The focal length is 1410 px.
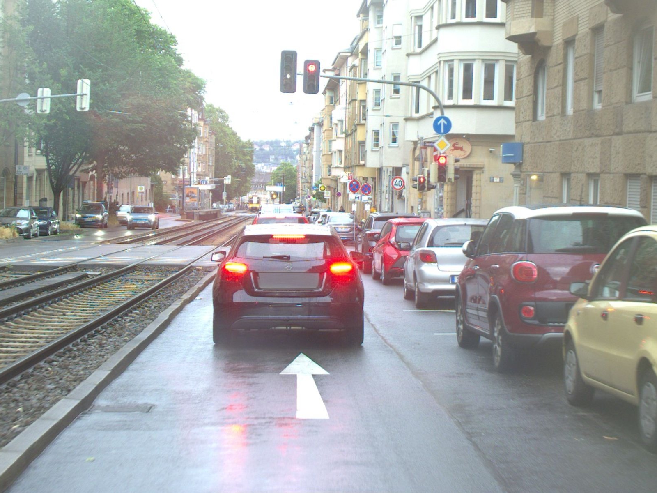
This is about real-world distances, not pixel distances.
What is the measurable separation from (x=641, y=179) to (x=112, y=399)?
18.1 meters

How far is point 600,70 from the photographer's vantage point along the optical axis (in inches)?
1226

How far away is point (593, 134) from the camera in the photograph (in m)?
31.6

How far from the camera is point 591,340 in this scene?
11233 mm

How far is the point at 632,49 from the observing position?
2833 centimetres

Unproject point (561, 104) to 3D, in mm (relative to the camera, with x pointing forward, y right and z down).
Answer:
(35610, 5891, -3550)

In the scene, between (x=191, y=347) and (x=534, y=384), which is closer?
(x=534, y=384)

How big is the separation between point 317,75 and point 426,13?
2777 centimetres

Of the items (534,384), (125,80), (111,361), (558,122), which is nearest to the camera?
(534,384)

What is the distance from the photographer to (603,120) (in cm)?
3063

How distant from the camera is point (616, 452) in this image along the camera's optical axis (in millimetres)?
9584

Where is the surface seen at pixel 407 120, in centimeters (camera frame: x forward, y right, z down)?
(7869, 445, -698)

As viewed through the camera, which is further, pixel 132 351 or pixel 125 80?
pixel 125 80

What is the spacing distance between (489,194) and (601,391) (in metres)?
44.8

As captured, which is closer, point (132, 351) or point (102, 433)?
point (102, 433)

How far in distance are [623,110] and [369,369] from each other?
636 inches

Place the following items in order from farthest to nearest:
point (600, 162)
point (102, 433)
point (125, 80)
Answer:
1. point (125, 80)
2. point (600, 162)
3. point (102, 433)

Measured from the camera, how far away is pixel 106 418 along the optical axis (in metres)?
10.6

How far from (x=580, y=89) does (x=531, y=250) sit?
20.7 meters

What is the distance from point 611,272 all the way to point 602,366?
74 cm

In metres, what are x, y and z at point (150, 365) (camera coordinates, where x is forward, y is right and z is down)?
(14.33, -1.81, 1.21)

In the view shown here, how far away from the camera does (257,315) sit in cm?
1568

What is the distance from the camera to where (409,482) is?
8.25 m
